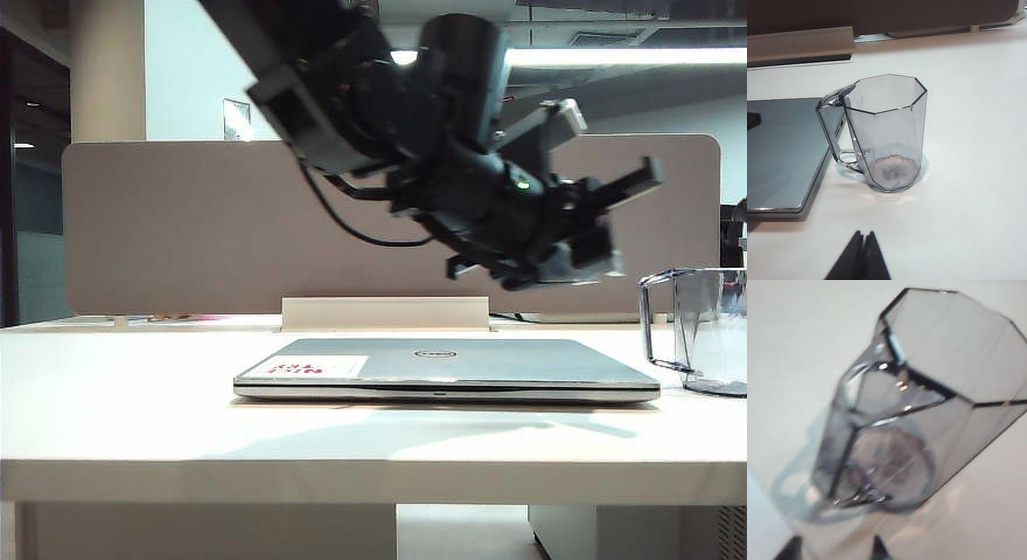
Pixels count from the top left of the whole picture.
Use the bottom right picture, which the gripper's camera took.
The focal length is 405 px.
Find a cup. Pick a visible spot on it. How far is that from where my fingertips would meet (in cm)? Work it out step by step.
Where the fingertips would meet: at (837, 551), depth ≈ 9.5 cm
Cup: at (941, 397), depth ≈ 15.9 cm
Ahead = object depth − fingertip depth = 15.9 − 9.5 = 6.4 cm
Right of the fingertips ≈ 3.4 cm
Down from the fingertips ≈ -3.4 cm
Straight-line distance = √(ahead² + right² + down²) = √(6.4² + 3.4² + (-3.4)²) = 8.0 cm
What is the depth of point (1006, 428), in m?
0.182
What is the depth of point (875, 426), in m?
0.160
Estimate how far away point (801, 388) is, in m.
0.274
